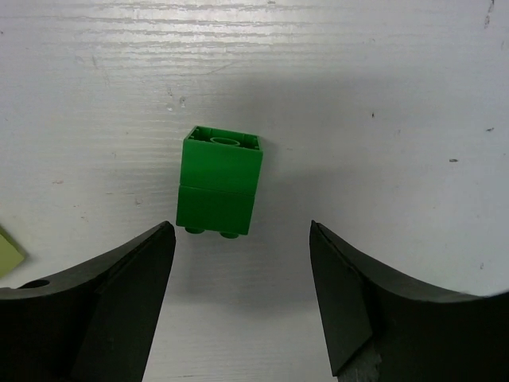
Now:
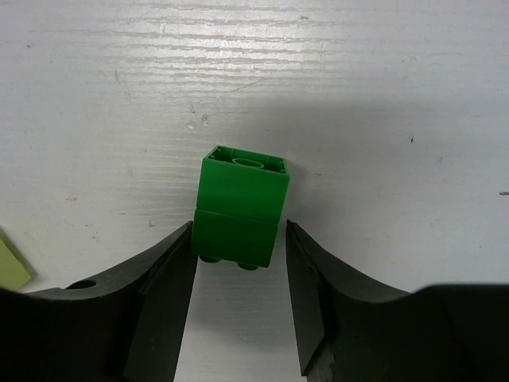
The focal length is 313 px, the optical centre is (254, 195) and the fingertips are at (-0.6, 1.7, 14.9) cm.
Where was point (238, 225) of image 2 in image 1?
[220, 198]
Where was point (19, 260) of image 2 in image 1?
[11, 243]
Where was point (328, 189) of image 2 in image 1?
[300, 163]
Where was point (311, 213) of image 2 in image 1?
[285, 186]
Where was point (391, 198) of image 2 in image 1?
[356, 169]
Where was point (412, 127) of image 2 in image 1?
[372, 103]
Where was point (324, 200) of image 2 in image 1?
[295, 173]
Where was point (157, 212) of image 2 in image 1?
[142, 190]
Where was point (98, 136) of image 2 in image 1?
[79, 120]
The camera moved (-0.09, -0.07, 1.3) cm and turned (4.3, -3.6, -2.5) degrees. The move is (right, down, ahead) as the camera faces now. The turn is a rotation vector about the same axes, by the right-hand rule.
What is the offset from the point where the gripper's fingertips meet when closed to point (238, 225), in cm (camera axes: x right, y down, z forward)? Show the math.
In image 1: (220, 198)
Lens distortion: small
Without the rotation = (220, 198) rotated by (-4.3, 3.6, 2.5) degrees = (239, 220)
Shift in y = 220 - 225 = -5 px, too small to triangulate
Depth: about 11.7 cm
Right of the camera = (x - centre x) * depth / focal length = (238 - 254) * 11.7 / 313 = -0.6 cm
Down from the camera = (y - centre y) * depth / focal length = (225 - 195) * 11.7 / 313 = 1.1 cm
Offset = (right, down, depth) - fingertips = (-0.6, 1.1, 11.7) - (-0.6, 1.7, 14.9) = (0.0, -0.6, -3.2) cm
Is that point where the fingertips would close? no
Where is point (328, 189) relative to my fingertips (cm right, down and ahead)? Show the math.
In image 1: (300, 163)
Lens distortion: small
Without the rotation = (300, 163) rotated by (-4.3, 3.6, 2.5) degrees = (321, 189)
Shift in x = 321 - 328 = -7 px, too small to triangulate
Depth: about 14.4 cm
Right of the camera = (x - centre x) * depth / focal length = (328 - 254) * 14.4 / 313 = 3.4 cm
Down from the camera = (y - centre y) * depth / focal length = (189 - 195) * 14.4 / 313 = -0.3 cm
Offset = (right, down, depth) - fingertips = (3.4, -0.3, 14.4) - (-0.6, 1.7, 14.9) = (4.0, -2.0, -0.5) cm
Is that point where the fingertips would close? maybe
